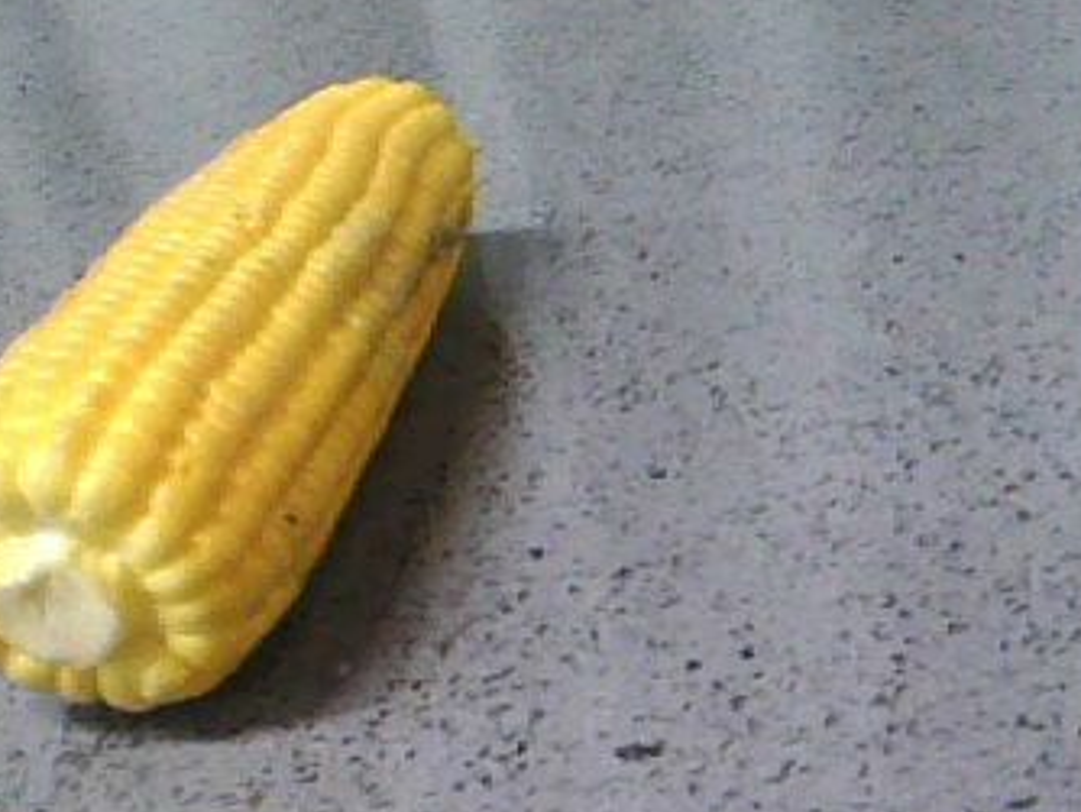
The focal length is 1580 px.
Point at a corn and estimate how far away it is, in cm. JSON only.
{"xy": [144, 477], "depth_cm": 19.8}
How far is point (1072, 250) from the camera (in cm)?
29.8
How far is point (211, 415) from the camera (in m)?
0.21
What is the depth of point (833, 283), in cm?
30.2
